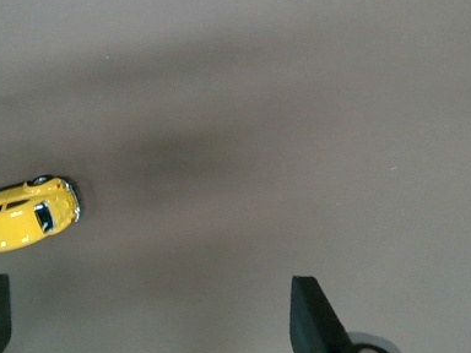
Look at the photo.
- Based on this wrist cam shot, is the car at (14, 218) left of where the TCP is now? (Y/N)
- Y
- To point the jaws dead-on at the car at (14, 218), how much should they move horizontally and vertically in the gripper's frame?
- 0.124m left, 0.045m down
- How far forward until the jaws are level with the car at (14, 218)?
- 0.209m
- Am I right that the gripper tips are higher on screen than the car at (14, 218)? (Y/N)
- N
